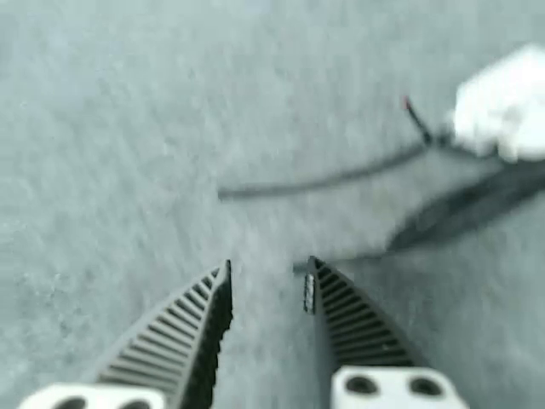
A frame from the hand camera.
Say how far the white block @ <502, 115> is from the point at <147, 31>. Reply in plain English.
About 0.217 m apart.
Let me know whether the point at <304, 319> is farther from the camera than 0.094 m. Answer yes or no.
Yes
please estimate depth for the point at <147, 31>
Reply in plain English.
The point at <147, 31> sits about 0.256 m away.
Estimate depth: the white block @ <502, 115>. Reply in plain English.
Close to 0.165 m.
